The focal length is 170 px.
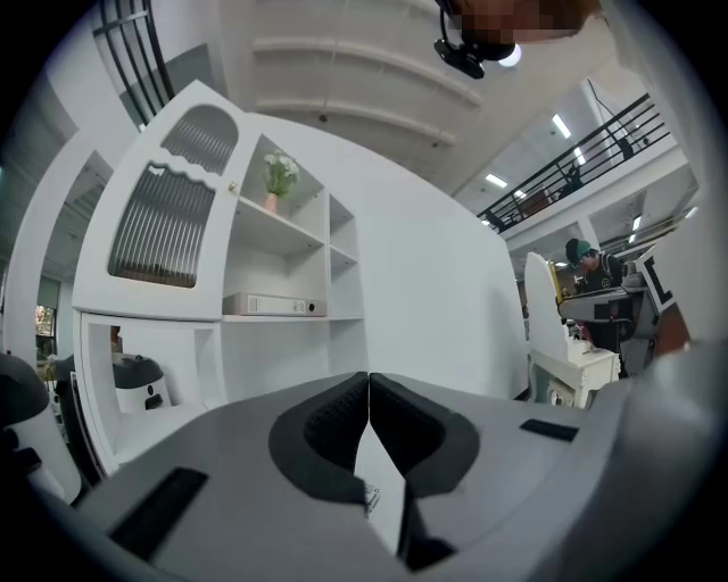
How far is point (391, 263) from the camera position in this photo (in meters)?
1.245

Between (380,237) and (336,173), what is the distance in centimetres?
69.0

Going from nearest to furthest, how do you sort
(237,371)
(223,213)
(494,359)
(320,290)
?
(223,213)
(320,290)
(237,371)
(494,359)

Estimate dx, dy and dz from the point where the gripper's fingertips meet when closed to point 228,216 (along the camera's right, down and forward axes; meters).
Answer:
(-0.340, -0.227, 0.221)

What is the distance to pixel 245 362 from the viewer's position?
80.6 centimetres

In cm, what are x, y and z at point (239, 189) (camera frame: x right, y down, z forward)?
(-33.3, -26.2, 35.5)

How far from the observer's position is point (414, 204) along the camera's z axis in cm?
147.5

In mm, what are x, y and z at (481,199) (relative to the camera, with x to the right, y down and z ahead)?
(3446, -2679, 4265)

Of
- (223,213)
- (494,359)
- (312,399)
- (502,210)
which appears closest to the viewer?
(312,399)

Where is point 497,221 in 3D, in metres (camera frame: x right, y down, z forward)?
(3.230, -1.672, 3.493)

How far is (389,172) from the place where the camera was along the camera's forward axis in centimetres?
149.8

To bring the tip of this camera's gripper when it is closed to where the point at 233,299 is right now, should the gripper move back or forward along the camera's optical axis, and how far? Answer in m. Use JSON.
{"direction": "forward", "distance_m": 0.273}

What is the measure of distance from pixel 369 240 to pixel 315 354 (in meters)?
0.848

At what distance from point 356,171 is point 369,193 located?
0.927 feet

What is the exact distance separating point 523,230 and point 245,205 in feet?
15.454

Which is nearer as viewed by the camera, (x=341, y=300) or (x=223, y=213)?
(x=223, y=213)

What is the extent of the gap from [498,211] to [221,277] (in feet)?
17.055

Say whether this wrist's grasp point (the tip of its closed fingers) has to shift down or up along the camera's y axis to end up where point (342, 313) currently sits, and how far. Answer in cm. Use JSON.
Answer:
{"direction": "down", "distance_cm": 8.6}

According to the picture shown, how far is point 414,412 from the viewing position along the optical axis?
0.068 meters

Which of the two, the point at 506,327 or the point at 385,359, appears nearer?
the point at 385,359

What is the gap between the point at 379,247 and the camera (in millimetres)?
1240

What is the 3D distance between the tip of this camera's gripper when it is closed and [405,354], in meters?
1.144

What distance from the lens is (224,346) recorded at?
782mm

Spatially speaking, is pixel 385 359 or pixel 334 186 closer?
pixel 385 359

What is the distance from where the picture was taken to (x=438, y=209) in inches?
61.79

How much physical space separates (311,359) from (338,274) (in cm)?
52.8

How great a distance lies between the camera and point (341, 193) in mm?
1248
